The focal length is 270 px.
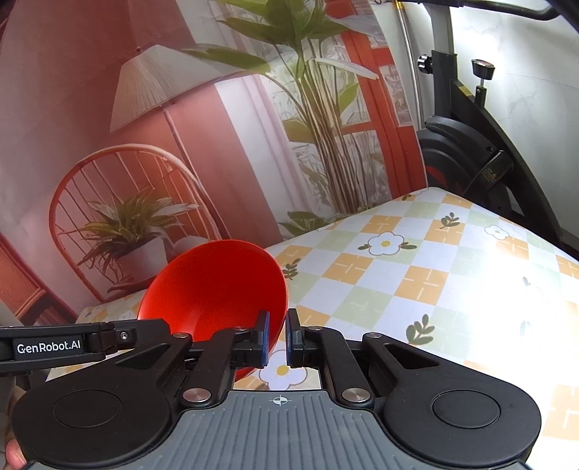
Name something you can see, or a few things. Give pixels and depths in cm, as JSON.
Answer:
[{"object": "red bowl", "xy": [217, 286], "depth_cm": 19.9}]

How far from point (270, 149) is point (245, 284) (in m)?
0.42

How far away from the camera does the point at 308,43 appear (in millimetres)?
420

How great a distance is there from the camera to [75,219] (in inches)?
19.52

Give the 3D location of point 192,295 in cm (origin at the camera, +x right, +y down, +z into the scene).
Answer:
(-6.4, 3.3, 19.7)

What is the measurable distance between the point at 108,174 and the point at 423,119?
3.247 ft

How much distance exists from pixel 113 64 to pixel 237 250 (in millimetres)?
491

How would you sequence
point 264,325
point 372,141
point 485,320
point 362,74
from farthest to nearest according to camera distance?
point 372,141 > point 362,74 > point 485,320 > point 264,325

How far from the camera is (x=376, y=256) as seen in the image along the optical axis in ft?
1.22

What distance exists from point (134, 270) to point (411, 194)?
65.9 cm

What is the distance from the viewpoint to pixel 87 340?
0.525 ft

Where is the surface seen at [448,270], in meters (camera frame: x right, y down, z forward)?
(0.218, 0.023, 0.294)

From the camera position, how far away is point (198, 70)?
1.354 ft

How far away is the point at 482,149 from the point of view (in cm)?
44.1

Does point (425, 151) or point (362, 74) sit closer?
point (362, 74)

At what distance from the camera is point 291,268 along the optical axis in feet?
1.40

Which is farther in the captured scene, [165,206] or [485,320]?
[165,206]

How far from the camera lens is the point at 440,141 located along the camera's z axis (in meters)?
0.57
